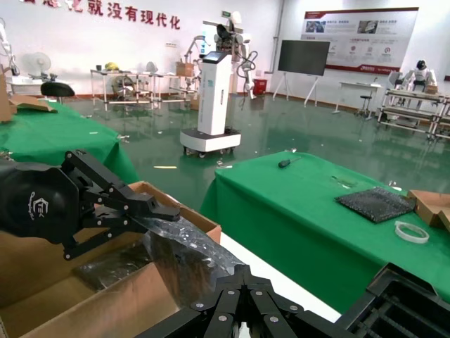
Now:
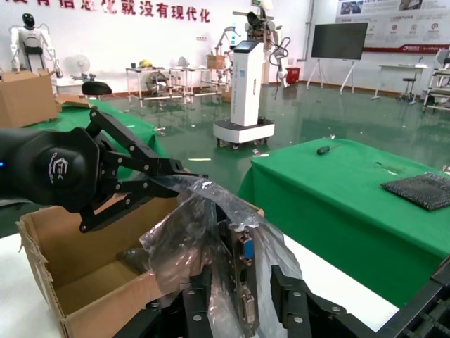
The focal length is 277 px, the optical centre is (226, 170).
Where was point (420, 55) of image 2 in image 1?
[375, 76]
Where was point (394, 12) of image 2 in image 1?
[353, 34]
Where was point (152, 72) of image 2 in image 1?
[119, 76]
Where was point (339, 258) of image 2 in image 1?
[296, 268]
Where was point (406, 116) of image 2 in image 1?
[363, 131]
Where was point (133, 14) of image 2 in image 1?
[101, 15]
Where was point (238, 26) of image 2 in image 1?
[207, 35]
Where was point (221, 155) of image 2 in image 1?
[187, 164]
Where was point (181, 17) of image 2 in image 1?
[151, 22]
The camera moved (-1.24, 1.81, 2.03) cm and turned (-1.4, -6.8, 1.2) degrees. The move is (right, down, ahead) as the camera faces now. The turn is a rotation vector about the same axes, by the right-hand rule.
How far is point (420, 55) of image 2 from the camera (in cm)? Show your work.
Same point in image 1: (375, 76)
Lens distortion: small
Corrected for the turn = (375, 76) rotated by (1.4, 6.8, -1.2) degrees = (420, 57)
Shift in y = 57 - 55 = 2 px, too small to triangulate
Estimated depth: about 570.7 cm
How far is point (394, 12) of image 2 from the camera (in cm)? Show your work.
Same point in image 1: (353, 34)
Lens distortion: small
Corrected for the turn = (353, 34) rotated by (1.4, 6.8, -1.2) degrees = (394, 13)
Shift in y = 13 - 12 = 1 px, too small to triangulate
Estimated depth: about 582.0 cm
